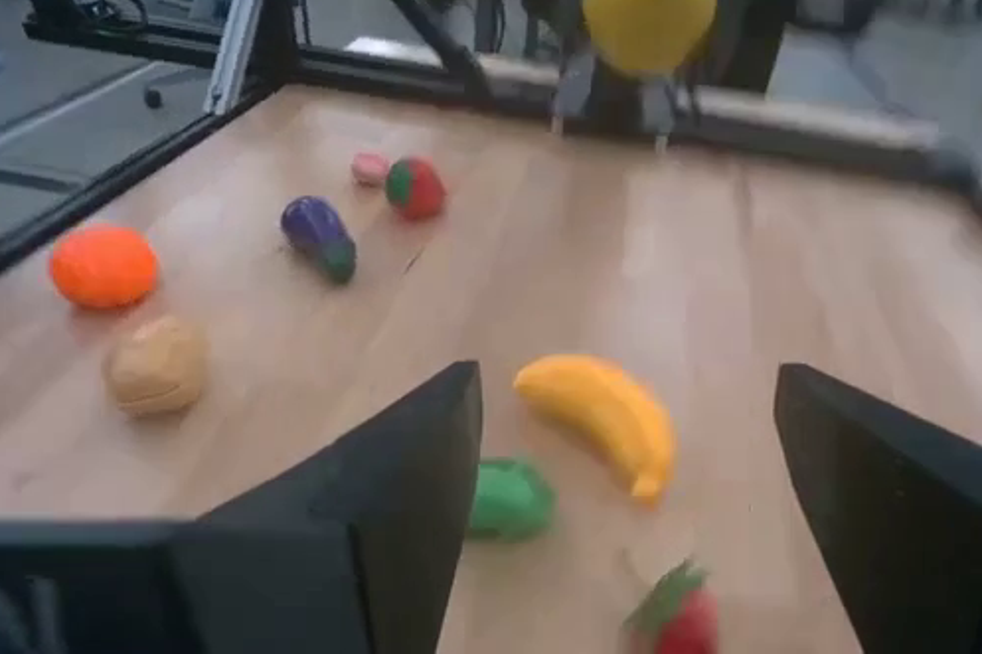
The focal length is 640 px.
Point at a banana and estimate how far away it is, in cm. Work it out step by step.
Location: (570, 386)
Edges: (544, 358), (671, 471)
Size in pixels = √((671 - 544)² + (471 - 358)²) = 170 px
Actual size ≈ 8.7 cm
Depth = focal length · actual size / size in pixels = 640 · 8.7 / 170 = 32.8 cm
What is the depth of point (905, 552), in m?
0.07
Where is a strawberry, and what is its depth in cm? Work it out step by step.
Location: (670, 623)
Edges: (639, 606), (714, 606)
Size in pixels = 714 - 639 = 75 px
Actual size ≈ 2.9 cm
Depth = focal length · actual size / size in pixels = 640 · 2.9 / 75 = 24.7 cm
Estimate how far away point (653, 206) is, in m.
0.56
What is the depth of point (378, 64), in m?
0.71
